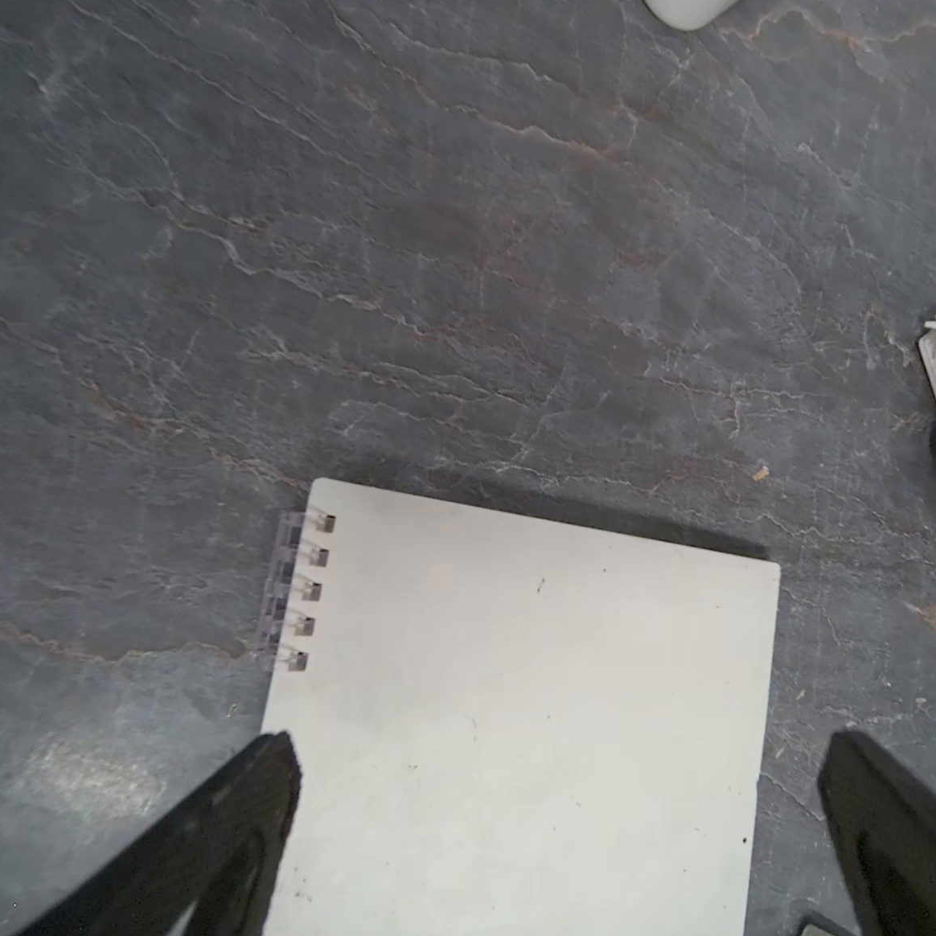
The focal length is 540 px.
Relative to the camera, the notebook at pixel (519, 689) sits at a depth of 184 millimetres.
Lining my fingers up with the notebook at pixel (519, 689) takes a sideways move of 11 millimetres to the left.
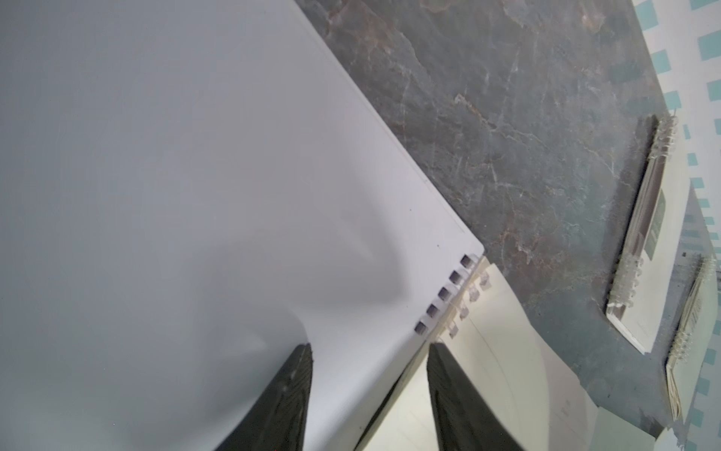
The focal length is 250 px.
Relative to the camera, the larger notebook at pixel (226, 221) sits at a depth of 82 millimetres.
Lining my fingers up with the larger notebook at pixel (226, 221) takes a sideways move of 45 millimetres to the left.
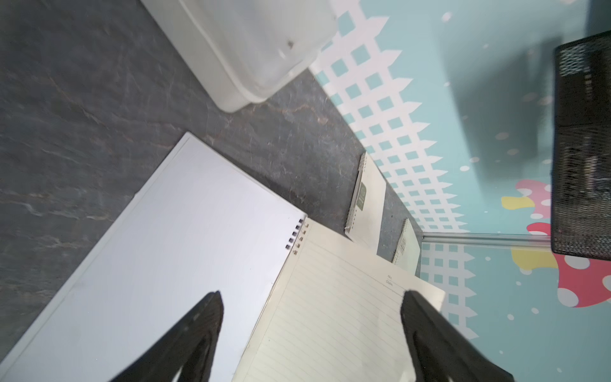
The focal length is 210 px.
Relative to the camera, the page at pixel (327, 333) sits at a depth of 276 millimetres.
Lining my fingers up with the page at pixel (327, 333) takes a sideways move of 25 millimetres to the right.
